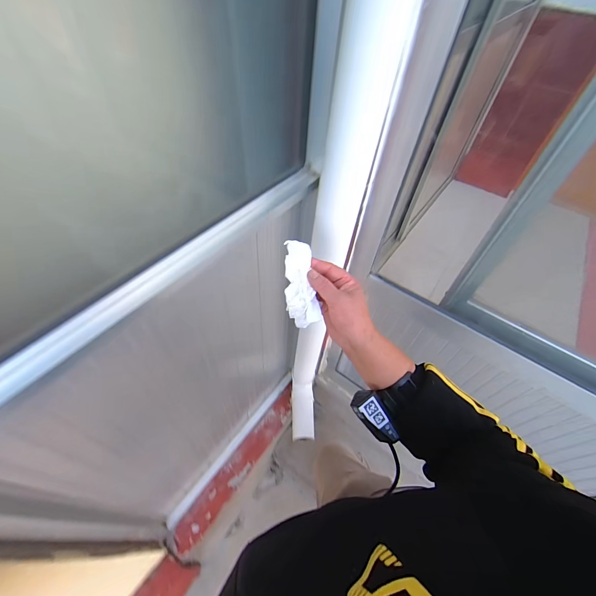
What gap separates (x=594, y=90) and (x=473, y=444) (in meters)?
0.44

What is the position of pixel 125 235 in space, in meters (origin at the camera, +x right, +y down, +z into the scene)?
(-0.495, -0.180, 0.867)

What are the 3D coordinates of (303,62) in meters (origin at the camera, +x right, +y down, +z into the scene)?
(0.007, -0.324, 0.404)

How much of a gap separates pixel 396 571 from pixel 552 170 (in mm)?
514

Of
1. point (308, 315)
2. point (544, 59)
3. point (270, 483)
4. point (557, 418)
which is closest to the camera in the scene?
point (308, 315)

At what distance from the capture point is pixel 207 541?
1093 mm

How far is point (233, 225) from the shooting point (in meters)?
0.43

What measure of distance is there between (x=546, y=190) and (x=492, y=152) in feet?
5.42

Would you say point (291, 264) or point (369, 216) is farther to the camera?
point (369, 216)

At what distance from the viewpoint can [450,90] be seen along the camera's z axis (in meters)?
1.01

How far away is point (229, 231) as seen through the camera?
0.43 metres

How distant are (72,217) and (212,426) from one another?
0.64 meters

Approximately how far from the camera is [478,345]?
0.64m

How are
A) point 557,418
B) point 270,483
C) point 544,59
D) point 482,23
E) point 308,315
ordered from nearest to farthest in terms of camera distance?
point 308,315
point 557,418
point 482,23
point 270,483
point 544,59

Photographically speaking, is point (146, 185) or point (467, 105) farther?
point (467, 105)

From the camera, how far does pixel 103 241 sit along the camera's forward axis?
0.83 metres

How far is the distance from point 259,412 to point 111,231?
2.373ft

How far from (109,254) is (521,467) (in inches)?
37.85

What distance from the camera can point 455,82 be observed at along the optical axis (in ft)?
3.24

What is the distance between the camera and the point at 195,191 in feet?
3.14

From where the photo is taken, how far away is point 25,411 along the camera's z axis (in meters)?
0.32

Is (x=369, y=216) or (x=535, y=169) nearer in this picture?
(x=535, y=169)

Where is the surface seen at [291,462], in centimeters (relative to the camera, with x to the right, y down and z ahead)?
(-2.2, 60.4, 115.1)
